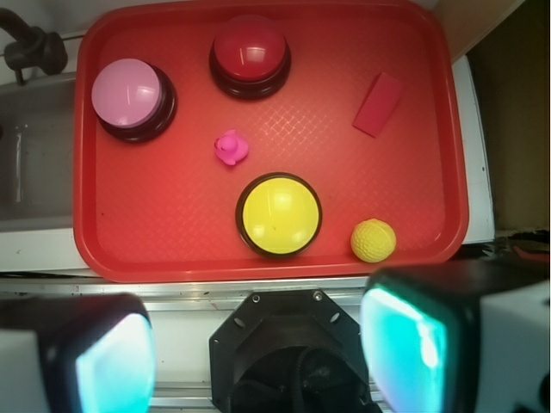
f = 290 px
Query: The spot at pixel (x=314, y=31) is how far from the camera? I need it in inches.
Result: 13in
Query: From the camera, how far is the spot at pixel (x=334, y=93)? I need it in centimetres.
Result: 32cm
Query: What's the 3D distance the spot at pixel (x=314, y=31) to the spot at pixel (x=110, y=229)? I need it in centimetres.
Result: 32cm
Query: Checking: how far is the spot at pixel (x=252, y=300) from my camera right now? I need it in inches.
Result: 12in
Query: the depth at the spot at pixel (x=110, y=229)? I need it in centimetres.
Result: 31cm
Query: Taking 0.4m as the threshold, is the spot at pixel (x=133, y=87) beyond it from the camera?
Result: nope
